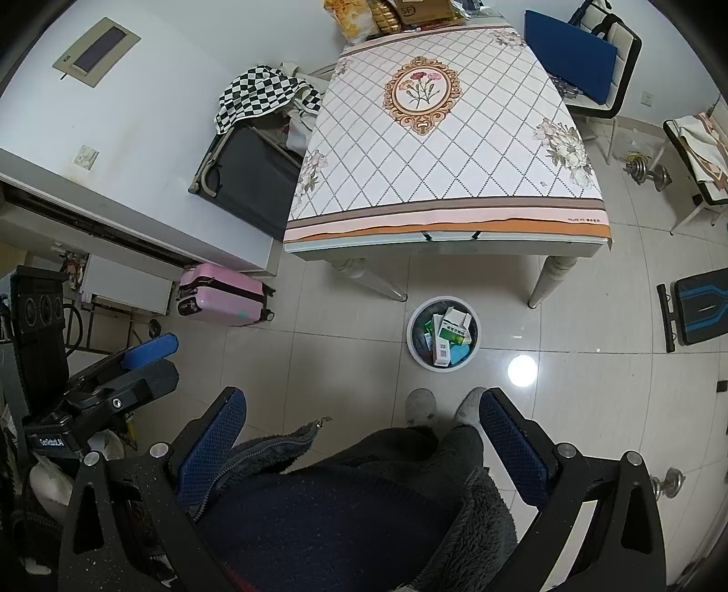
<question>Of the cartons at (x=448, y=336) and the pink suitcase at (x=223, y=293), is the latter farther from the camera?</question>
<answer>yes</answer>
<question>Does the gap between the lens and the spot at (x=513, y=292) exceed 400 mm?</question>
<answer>yes</answer>
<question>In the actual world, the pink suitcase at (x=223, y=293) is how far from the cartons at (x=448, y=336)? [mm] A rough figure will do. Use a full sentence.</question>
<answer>The pink suitcase at (x=223, y=293) and the cartons at (x=448, y=336) are 1022 mm apart.</answer>
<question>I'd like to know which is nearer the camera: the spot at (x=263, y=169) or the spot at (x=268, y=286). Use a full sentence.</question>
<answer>When the spot at (x=263, y=169) and the spot at (x=268, y=286) are compared by distance to the camera, the closer is the spot at (x=263, y=169).</answer>
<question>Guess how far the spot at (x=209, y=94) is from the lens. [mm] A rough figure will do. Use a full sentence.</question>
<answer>The spot at (x=209, y=94) appears at a camera distance of 920 mm.</answer>
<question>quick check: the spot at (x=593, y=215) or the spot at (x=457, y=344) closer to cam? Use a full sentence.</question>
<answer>Checking the spot at (x=593, y=215) against the spot at (x=457, y=344), the one with less depth is the spot at (x=593, y=215).</answer>
